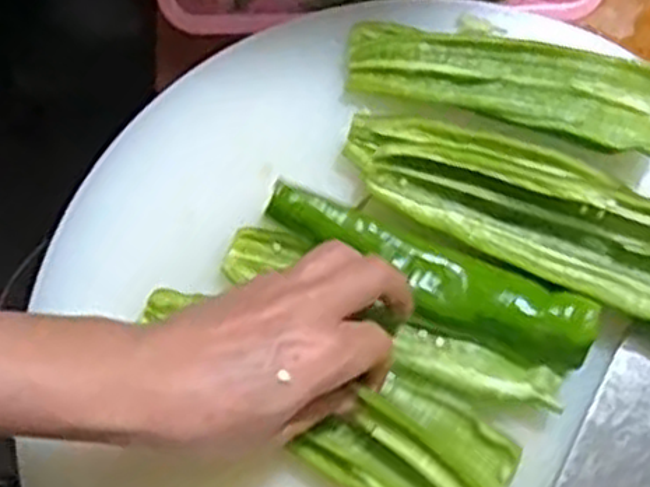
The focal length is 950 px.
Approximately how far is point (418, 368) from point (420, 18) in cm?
18.3

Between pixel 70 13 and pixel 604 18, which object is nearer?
pixel 604 18

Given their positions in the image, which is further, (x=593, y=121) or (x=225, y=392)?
(x=593, y=121)

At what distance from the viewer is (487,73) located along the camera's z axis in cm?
48.2

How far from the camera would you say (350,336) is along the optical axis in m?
0.388

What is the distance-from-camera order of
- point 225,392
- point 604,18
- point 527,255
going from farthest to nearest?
point 604,18 → point 527,255 → point 225,392

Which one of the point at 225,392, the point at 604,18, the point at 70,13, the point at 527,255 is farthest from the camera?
the point at 70,13

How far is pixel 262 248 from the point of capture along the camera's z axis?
47.9 cm

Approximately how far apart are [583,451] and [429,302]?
0.333 feet

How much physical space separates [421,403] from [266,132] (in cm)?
15.9

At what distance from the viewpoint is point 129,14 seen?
1099mm

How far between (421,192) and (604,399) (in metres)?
0.133

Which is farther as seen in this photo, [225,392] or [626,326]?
[626,326]

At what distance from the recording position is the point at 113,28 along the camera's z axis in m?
1.099

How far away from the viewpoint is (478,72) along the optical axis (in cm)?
48.2

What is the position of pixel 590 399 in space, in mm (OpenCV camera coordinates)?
(128, 75, 459)

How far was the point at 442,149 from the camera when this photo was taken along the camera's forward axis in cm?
46.4

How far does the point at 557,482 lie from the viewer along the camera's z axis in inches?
17.78

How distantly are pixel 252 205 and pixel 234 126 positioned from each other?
4.2 cm

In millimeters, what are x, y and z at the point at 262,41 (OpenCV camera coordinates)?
(-33, -106, 497)

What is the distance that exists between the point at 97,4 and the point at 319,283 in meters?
0.770

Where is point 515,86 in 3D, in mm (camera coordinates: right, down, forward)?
(97, -80, 479)

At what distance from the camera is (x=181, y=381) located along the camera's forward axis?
1.195 ft
